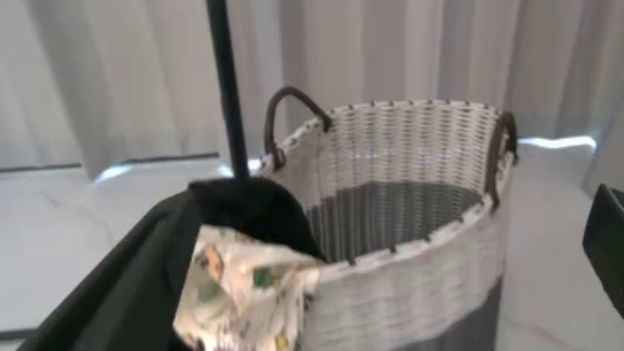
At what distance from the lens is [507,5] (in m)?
1.434

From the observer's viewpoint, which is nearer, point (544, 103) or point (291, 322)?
point (291, 322)

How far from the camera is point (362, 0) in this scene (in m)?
1.429

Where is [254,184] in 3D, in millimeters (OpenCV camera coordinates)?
(-58, 10, 548)

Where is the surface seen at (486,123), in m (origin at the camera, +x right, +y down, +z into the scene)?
(0.285, -0.085, 0.837)

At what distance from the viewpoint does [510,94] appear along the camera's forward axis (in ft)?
5.240

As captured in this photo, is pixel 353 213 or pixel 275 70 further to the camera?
pixel 275 70

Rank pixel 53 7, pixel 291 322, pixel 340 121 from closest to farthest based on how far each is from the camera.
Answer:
1. pixel 291 322
2. pixel 340 121
3. pixel 53 7

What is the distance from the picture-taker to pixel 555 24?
4.897ft

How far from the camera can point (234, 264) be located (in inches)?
17.31

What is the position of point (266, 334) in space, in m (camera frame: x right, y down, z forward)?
(-0.042, 0.148, 0.478)

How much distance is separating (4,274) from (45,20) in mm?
657

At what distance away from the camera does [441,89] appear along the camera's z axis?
154.7 cm

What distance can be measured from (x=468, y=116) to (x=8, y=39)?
1256 mm

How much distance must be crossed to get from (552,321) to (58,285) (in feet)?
3.447

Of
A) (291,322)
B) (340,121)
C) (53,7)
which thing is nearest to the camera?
(291,322)

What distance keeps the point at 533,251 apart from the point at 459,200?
1.386 feet

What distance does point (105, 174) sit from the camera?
1.578 m

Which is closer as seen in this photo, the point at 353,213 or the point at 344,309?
the point at 344,309

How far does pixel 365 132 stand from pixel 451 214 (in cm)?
21.7

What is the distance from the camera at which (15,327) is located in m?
1.059

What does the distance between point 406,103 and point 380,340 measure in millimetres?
429

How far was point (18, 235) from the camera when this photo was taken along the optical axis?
1328 millimetres
